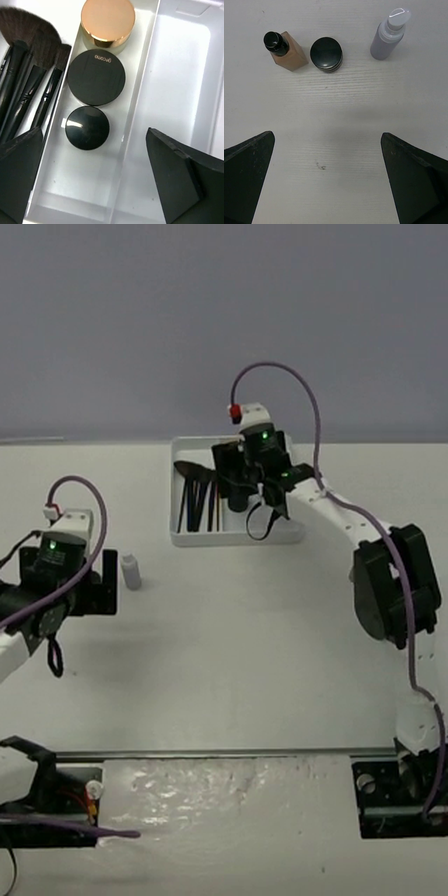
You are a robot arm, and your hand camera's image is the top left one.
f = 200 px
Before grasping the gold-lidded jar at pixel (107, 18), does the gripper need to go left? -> no
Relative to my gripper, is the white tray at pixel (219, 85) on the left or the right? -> For the white tray at pixel (219, 85), it's right.
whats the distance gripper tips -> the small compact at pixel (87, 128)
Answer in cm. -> 4.9cm from the fingertips.
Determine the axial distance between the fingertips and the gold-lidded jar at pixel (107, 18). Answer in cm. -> 11.3cm ahead.
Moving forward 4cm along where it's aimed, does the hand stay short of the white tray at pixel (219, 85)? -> yes
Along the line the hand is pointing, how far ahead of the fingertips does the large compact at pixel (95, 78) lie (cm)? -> I'd say 7.5cm.
